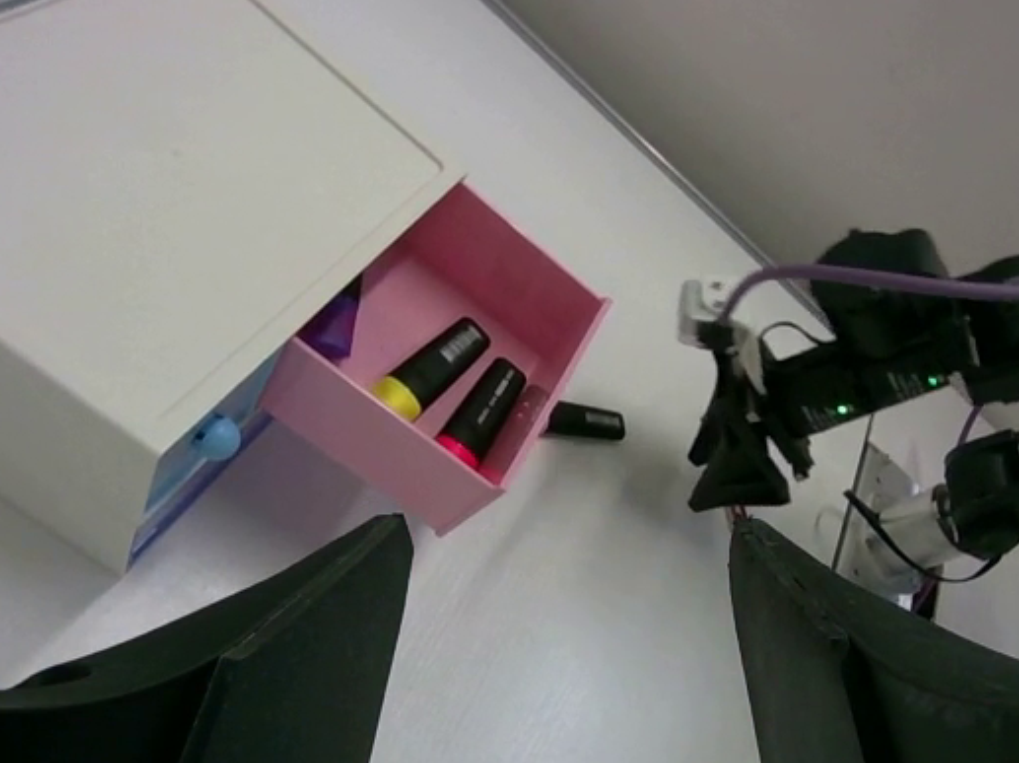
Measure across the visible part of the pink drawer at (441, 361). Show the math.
Actual size ~ 16.1 cm
Endpoints: (353, 470), (535, 247)
Size in the image = sqrt((535 - 353)**2 + (470 - 247)**2) = 288 px
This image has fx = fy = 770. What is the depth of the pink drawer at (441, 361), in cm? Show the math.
Distance from the camera = focal length * actual size / size in the image = 770 * 16.1 / 288 = 43.0 cm
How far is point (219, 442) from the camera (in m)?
0.325
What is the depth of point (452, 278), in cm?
47.2
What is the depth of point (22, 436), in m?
0.313
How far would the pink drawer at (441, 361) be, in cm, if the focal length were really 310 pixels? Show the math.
Distance from the camera = focal length * actual size / size in the image = 310 * 16.1 / 288 = 17.3 cm
